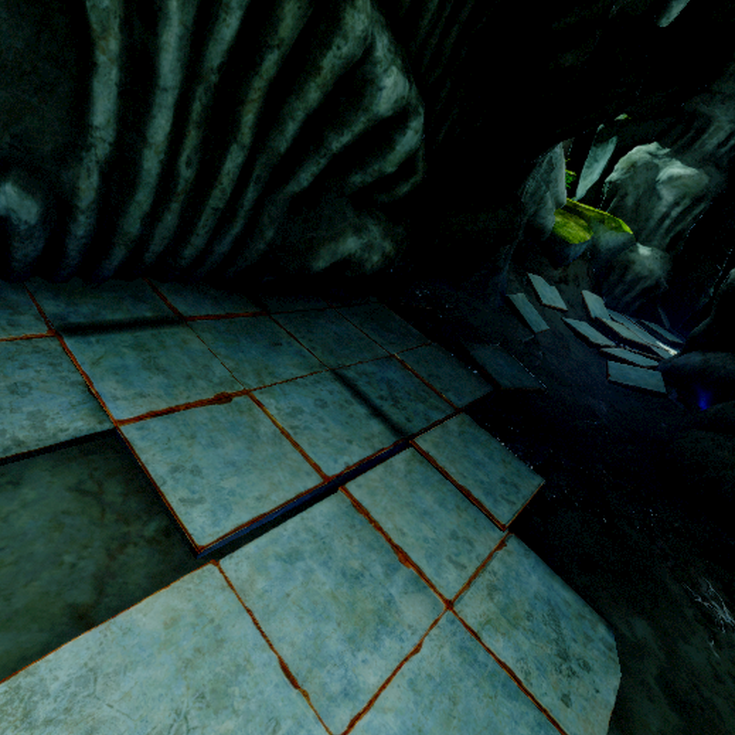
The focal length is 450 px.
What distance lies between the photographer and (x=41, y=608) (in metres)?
1.61

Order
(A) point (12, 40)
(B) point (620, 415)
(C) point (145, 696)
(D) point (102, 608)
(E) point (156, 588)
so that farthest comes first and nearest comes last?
(B) point (620, 415) > (A) point (12, 40) > (E) point (156, 588) > (D) point (102, 608) > (C) point (145, 696)

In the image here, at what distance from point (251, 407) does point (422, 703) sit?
170 cm

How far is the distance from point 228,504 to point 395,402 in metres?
1.63

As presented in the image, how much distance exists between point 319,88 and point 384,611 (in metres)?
2.74

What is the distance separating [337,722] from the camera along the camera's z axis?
170cm

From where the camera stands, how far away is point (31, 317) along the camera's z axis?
2585mm

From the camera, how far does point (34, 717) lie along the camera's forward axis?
1374 mm

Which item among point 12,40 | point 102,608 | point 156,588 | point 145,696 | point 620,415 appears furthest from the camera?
point 620,415

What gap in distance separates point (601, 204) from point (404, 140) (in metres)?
10.4

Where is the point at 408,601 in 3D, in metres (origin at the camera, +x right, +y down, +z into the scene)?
(0.19, 1.10, 2.21)

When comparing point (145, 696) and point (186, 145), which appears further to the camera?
point (186, 145)

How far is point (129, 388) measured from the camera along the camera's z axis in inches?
97.5

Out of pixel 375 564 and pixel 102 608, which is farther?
pixel 375 564

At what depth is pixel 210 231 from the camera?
10.0ft

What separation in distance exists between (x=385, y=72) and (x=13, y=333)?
8.20ft

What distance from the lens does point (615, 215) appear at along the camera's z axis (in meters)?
10.7

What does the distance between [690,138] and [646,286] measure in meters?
3.33

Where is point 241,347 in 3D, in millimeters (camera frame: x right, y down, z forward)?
(-912, -150, 3270)

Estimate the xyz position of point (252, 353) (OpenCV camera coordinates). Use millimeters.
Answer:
(-830, -109, 3275)

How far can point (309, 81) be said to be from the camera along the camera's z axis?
97.8 inches

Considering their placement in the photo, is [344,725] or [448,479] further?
[448,479]

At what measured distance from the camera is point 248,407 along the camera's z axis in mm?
2793
